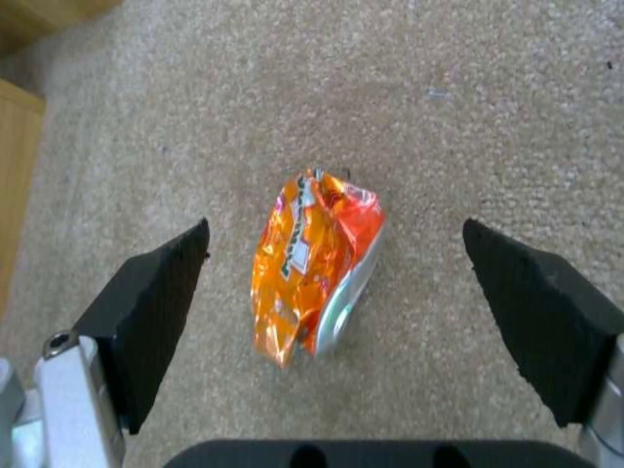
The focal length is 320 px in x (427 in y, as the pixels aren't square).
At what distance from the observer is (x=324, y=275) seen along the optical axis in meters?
0.15

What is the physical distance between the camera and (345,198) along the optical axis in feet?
0.47

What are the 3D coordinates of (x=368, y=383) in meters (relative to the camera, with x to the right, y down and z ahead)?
(0.031, 0.066, 0.179)

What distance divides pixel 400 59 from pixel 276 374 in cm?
17.3

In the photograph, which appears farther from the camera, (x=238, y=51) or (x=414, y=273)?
(x=238, y=51)

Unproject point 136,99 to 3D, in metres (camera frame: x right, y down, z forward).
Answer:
(-0.193, -0.106, 0.338)

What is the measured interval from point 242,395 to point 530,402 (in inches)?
6.71

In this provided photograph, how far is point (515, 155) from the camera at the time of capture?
0.522ft

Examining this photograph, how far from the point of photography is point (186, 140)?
28.8 cm

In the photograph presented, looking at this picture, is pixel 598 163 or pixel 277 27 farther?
pixel 277 27

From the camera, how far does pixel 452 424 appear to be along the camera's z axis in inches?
6.15

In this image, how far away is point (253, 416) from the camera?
0.697 feet

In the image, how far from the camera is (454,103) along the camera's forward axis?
0.581ft

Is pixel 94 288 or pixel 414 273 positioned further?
pixel 94 288

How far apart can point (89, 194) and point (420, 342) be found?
0.38m

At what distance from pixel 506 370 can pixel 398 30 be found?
15.9 cm

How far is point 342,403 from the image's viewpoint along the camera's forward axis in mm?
184

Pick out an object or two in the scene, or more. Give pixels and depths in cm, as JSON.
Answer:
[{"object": "crumpled orange snack bag", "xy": [312, 266], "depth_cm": 15.3}]
